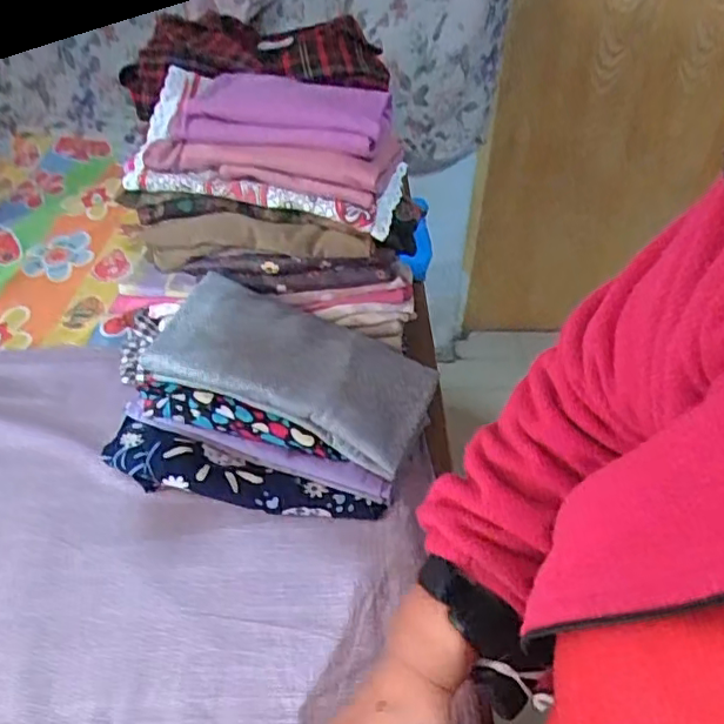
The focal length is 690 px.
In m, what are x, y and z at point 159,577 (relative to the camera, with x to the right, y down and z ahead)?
(-0.192, 0.204, 0.654)

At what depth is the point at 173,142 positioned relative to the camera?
2.735ft

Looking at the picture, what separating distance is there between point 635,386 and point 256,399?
1.503 feet

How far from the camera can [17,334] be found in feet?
3.179

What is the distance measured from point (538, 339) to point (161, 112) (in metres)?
1.550

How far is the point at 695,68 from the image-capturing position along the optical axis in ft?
4.997

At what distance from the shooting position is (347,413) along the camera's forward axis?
2.349ft

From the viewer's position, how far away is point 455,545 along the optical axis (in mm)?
431

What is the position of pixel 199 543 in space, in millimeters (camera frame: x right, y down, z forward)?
(-161, 180, 685)

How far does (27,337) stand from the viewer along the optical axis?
0.965m

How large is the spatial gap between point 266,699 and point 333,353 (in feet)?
1.166

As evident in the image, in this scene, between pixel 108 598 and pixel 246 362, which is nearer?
pixel 108 598

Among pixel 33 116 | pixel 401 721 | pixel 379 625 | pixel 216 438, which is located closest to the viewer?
pixel 401 721

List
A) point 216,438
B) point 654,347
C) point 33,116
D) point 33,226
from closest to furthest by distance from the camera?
point 654,347 < point 216,438 < point 33,226 < point 33,116

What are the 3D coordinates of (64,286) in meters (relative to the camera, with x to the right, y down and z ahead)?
(-0.460, -0.117, 1.067)

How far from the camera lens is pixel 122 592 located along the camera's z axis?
0.642 metres

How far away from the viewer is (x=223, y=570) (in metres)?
0.664

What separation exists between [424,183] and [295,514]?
42.52 inches

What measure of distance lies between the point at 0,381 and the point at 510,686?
723 mm

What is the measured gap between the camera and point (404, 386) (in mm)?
765

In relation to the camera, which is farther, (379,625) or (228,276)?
(228,276)

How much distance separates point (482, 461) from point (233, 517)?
34.5cm

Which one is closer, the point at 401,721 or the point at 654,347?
the point at 654,347
